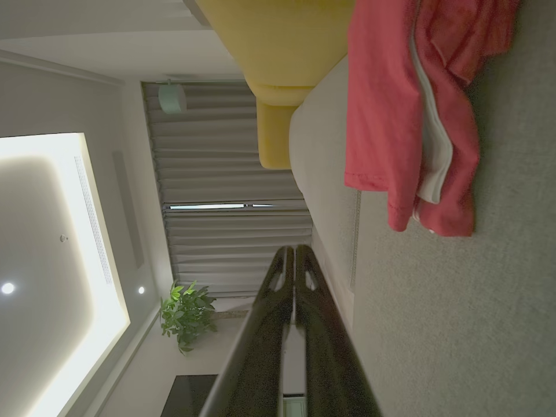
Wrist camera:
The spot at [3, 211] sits 1.9 m from the camera.
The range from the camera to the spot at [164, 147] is 3.7 m.
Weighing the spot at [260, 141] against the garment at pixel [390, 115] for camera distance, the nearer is the garment at pixel [390, 115].
